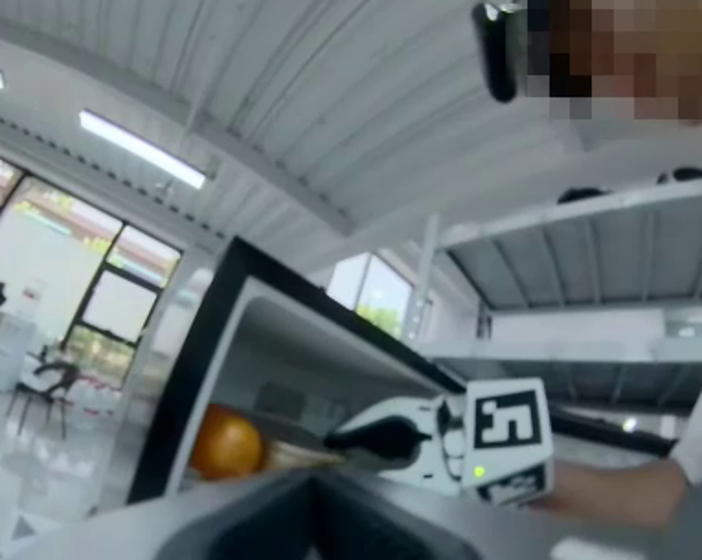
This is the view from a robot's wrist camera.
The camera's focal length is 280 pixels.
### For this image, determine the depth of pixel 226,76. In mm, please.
Roughly 1639 mm from the viewpoint.

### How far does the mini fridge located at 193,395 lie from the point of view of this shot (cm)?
I'd estimate 14.4 cm.

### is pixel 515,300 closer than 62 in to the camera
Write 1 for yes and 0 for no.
1

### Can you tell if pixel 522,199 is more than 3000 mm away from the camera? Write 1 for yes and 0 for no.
0

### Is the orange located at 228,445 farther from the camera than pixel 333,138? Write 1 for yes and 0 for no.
0

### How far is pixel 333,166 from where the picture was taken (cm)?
That's 224.6 cm.

